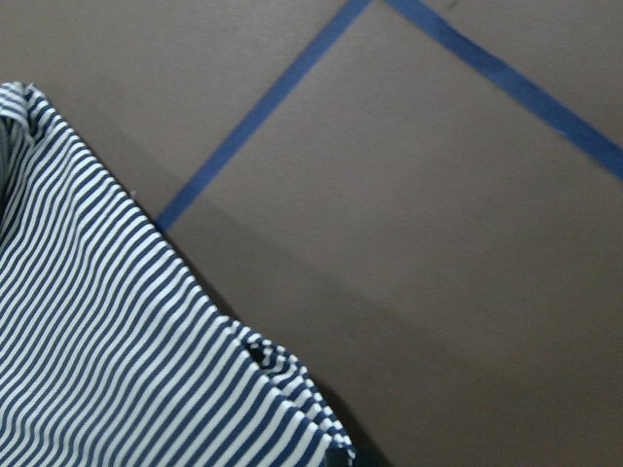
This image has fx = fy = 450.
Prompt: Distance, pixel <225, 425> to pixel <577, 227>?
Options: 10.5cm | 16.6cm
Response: 16.6cm

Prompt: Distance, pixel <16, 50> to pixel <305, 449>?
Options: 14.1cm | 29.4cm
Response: 29.4cm

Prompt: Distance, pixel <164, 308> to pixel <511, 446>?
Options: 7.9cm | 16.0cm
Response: 16.0cm

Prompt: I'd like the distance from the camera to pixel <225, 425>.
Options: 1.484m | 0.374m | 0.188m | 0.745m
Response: 0.188m

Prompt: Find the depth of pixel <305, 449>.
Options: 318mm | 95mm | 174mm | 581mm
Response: 174mm

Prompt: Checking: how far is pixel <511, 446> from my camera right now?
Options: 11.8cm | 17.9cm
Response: 17.9cm

